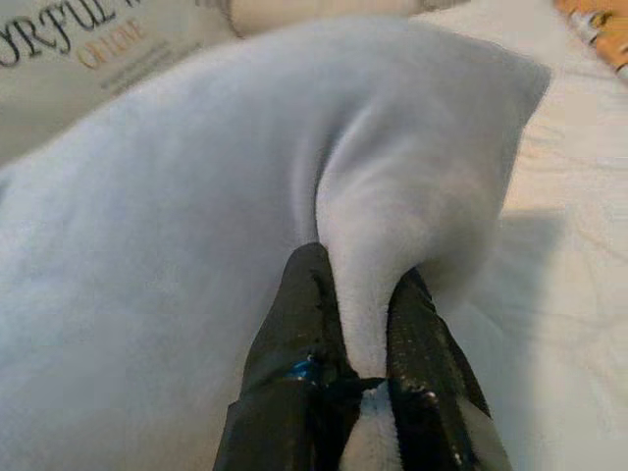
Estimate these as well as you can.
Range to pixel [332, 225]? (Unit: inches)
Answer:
approx. 3.5 inches
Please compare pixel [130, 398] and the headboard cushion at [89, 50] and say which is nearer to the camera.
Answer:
pixel [130, 398]
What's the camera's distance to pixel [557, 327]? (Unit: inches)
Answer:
approx. 10.9 inches
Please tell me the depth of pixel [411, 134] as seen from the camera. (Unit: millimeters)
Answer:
approx. 112 millimeters
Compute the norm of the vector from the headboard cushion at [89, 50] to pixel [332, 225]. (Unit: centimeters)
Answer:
approx. 77.4 centimeters
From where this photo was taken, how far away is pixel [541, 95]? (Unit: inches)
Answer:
approx. 7.7 inches
